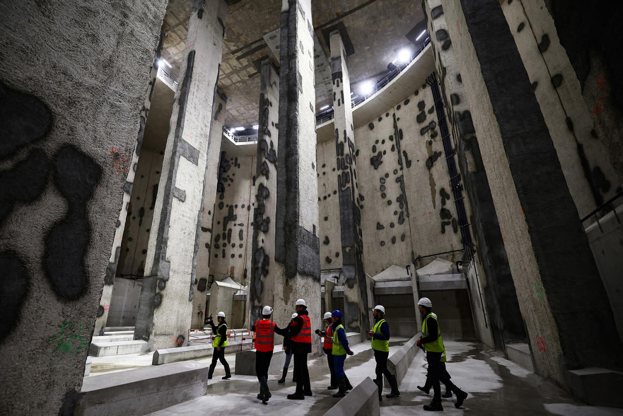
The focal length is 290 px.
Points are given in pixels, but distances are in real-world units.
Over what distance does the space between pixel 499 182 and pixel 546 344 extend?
2113 millimetres

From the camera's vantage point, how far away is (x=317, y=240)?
602cm

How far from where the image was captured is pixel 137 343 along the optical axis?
19.2ft

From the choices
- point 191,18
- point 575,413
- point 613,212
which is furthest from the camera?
point 191,18

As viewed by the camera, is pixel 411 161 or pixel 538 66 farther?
pixel 411 161

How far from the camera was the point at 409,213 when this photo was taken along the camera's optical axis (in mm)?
12492

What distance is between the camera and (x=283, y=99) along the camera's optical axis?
6.30 meters

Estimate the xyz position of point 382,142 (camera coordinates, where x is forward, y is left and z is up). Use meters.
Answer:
(14.28, -3.52, 3.22)

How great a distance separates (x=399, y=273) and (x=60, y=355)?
1142 centimetres

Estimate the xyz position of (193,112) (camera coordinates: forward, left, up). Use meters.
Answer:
(7.59, 3.08, 2.49)

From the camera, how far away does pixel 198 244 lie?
7.19 m

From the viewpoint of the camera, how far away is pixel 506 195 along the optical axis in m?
3.89

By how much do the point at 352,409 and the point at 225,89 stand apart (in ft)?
47.6

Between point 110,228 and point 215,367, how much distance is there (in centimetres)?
443

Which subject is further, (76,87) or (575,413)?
(575,413)

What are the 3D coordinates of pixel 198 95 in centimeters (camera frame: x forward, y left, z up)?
(784, 305, 303)

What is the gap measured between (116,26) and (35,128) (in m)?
0.90

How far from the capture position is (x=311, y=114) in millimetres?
6934

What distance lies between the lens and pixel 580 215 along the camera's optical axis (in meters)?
4.86

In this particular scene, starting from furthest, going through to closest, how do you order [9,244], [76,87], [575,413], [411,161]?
[411,161], [575,413], [76,87], [9,244]

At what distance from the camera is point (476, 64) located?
4.16 metres

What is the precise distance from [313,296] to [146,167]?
45.8 feet

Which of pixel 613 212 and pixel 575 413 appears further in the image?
pixel 613 212
